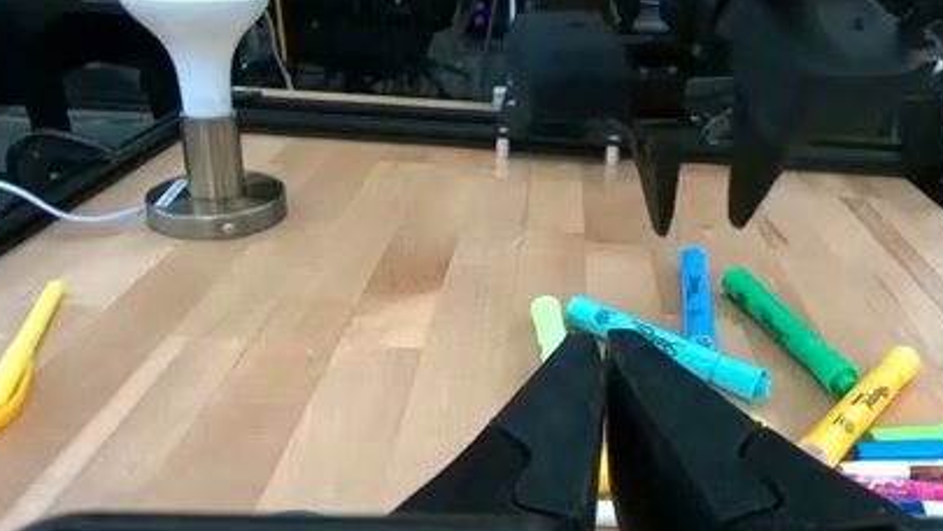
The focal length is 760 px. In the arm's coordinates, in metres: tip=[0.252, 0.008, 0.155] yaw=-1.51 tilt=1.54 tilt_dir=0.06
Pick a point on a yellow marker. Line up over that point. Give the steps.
Yellow marker: pixel (3, 399)
Spot straight below the gripper: below the picture
Error right in the picture ≈ -0.247 m
Error up in the picture ≈ 0.198 m
Picture right, in the arm's axes = (cos(yaw), sin(yaw)) = (cos(-1.51), sin(-1.51)) = (0.061, -0.998)
Picture up, in the arm's axes = (-sin(yaw), cos(yaw)) = (0.998, 0.061)
Move = error right × picture right + error up × picture up = -0.247 × (0.061, -0.998) + 0.198 × (0.998, 0.061) = (0.183, 0.259) m
Goal = tip + move = (0.252, 0.008) + (0.183, 0.259) = (0.435, 0.267) m
Distance to move = √(0.183² + 0.259²) = 0.317 m
Lined up to begin with (within 0.02 m)? 0.317 ≥ 0.02, so no
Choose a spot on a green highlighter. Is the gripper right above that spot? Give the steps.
Green highlighter: pixel (832, 369)
Spot straight below the gripper: below the picture
Error right in the picture ≈ 0.163 m
Error up in the picture ≈ 0.262 m
Picture right, in the arm's axes = (cos(yaw), sin(yaw)) = (cos(-1.51), sin(-1.51)) = (0.061, -0.998)
Picture up, in the arm's axes = (-sin(yaw), cos(yaw)) = (0.998, 0.061)
Move = error right × picture right + error up × picture up = 0.163 × (0.061, -0.998) + 0.262 × (0.998, 0.061) = (0.271, -0.147) m
Goal = tip + move = (0.252, 0.008) + (0.271, -0.147) = (0.523, -0.139) m
Distance to move = √(0.271² + (-0.147)²) = 0.308 m
Lined up (within 0.02 m)? 0.308 ≥ 0.02, so no
